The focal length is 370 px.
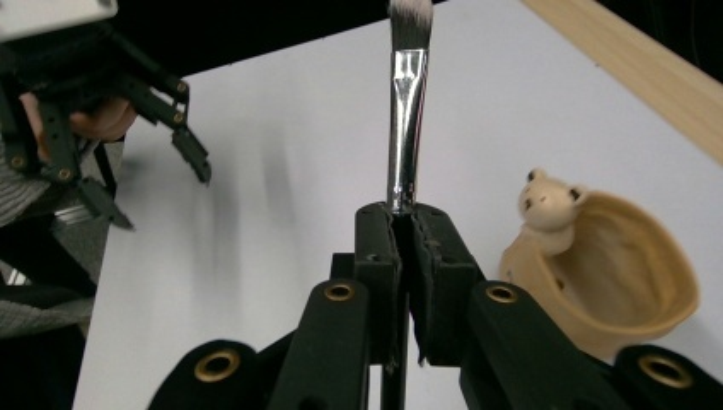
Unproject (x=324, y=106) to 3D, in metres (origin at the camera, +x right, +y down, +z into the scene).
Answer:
(-0.039, -0.106, 0.402)

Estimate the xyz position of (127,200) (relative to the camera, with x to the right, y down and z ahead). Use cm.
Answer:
(-23.2, -0.4, 36.5)

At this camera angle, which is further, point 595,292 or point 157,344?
point 157,344

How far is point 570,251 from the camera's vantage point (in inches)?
9.21

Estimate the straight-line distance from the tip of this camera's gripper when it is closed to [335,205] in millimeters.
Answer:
211

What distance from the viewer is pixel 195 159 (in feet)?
0.816

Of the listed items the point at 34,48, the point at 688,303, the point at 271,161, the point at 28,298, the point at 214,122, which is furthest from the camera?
the point at 28,298

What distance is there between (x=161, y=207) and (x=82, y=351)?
0.176 meters

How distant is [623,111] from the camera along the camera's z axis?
0.330m

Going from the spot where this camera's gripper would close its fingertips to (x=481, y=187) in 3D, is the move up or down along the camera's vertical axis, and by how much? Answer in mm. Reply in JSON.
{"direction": "up", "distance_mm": 21}

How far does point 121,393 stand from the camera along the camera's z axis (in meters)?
0.255

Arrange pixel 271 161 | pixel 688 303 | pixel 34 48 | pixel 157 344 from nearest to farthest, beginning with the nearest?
pixel 688 303 < pixel 34 48 < pixel 157 344 < pixel 271 161

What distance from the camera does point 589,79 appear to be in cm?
36.1

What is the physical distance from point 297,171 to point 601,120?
0.914ft

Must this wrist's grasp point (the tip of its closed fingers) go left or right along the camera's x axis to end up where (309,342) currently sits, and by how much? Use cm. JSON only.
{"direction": "left", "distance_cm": 1.7}

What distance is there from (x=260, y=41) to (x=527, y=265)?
0.552 m

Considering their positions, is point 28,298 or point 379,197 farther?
point 28,298

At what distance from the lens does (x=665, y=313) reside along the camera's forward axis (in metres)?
0.169

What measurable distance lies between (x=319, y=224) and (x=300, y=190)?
0.144ft

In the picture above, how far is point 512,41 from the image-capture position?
0.416 meters

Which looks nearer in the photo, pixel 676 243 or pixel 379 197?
pixel 676 243

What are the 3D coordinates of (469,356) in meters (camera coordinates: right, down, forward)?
(0.021, 0.030, 0.072)

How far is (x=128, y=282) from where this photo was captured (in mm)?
309

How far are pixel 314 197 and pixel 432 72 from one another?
0.198 metres

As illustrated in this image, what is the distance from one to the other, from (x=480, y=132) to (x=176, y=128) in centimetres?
25.3

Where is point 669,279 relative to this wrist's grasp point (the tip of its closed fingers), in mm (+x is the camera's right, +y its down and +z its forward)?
(140, 29, 66)

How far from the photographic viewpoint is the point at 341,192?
32.8 centimetres
